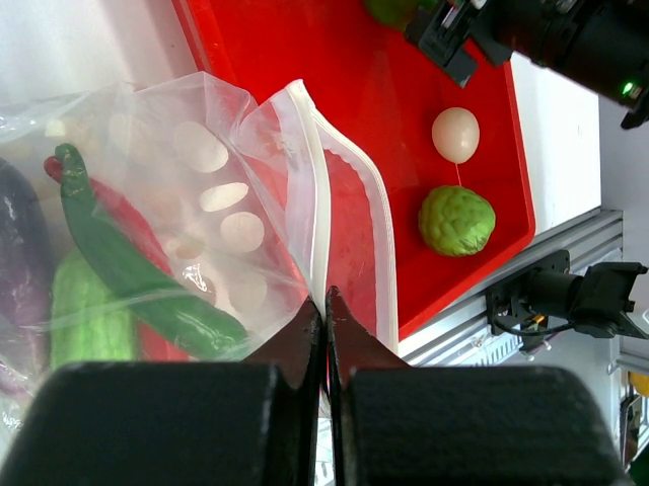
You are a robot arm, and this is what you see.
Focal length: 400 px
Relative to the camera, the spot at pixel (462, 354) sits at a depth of 501 mm.
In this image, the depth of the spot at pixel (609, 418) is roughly 803 mm.
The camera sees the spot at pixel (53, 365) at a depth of 242 mm.
